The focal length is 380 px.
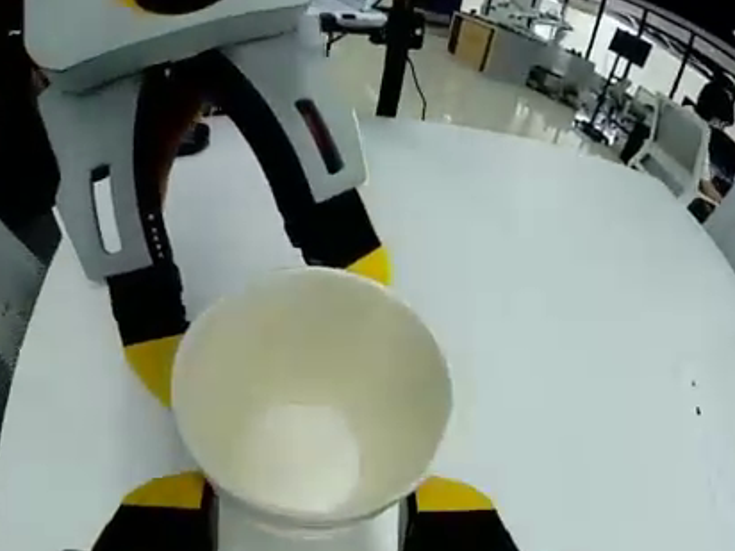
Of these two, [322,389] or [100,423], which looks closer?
[322,389]

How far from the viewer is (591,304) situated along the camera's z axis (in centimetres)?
33.2

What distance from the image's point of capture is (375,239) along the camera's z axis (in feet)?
0.448

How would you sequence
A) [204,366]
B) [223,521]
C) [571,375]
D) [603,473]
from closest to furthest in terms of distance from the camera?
[204,366] → [223,521] → [603,473] → [571,375]

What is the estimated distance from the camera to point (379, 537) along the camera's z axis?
16.3 cm

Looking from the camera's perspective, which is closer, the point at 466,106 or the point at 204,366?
the point at 204,366

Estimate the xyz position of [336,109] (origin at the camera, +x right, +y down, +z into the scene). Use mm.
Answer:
(-9, -56, 117)

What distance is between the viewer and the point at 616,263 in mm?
400

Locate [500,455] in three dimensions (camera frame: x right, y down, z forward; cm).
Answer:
(8.9, 11.2, 20.9)

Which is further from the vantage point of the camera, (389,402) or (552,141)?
(552,141)

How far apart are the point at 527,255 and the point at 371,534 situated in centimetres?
29.3

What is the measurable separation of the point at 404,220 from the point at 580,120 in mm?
4318

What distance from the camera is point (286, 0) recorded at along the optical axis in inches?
3.11

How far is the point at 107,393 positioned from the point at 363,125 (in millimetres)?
445

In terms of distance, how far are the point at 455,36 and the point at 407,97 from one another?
2.249 metres

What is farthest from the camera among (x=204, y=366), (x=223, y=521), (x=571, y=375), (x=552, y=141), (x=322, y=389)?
(x=552, y=141)

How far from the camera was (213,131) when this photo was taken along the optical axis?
1.362ft

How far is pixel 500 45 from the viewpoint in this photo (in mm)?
3486

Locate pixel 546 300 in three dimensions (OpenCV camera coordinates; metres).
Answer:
(0.167, 0.021, 0.318)

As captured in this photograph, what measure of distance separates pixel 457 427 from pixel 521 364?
79mm

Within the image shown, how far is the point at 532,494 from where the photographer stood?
0.192m

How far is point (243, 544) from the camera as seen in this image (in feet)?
0.474

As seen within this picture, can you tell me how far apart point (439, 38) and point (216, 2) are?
641.9 centimetres
